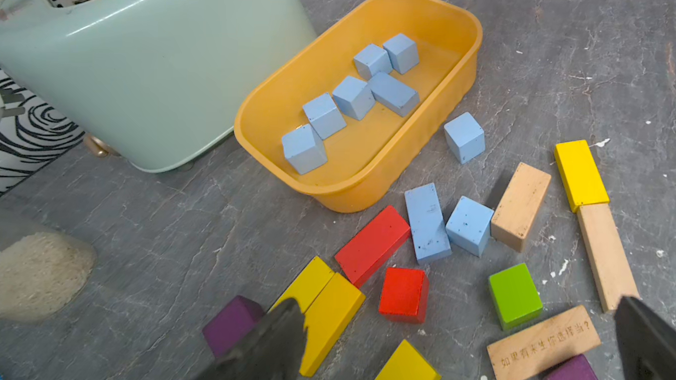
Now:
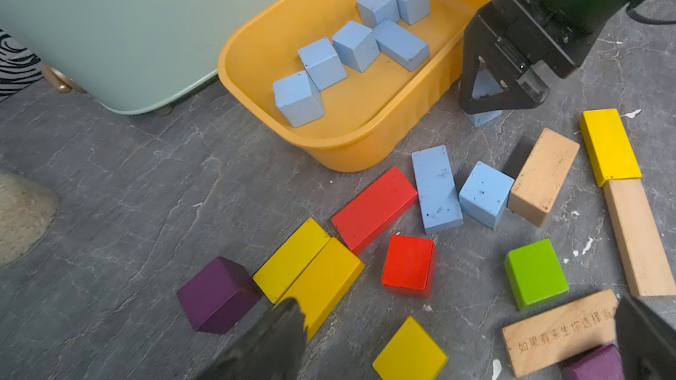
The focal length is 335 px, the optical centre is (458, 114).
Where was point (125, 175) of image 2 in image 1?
[153, 227]
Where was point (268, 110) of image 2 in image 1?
[277, 162]
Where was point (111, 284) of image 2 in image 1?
[143, 326]
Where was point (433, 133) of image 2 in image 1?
[424, 172]
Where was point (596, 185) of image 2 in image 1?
[570, 210]
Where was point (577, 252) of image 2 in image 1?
[554, 273]
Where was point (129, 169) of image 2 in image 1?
[157, 222]
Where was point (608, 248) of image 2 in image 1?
[582, 268]
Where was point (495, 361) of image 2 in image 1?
[482, 377]
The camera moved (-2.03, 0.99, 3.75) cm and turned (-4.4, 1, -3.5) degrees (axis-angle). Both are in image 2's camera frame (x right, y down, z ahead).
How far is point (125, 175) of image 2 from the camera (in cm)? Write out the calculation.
Match in image 1: (153, 227)
Lens distortion: small, but non-square pixels can throw off triangulation
Estimated depth ≈ 28.8 cm
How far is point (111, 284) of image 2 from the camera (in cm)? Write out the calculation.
Match in image 1: (143, 326)
Lens distortion: small, but non-square pixels can throw off triangulation
Estimated depth ≈ 24.0 cm
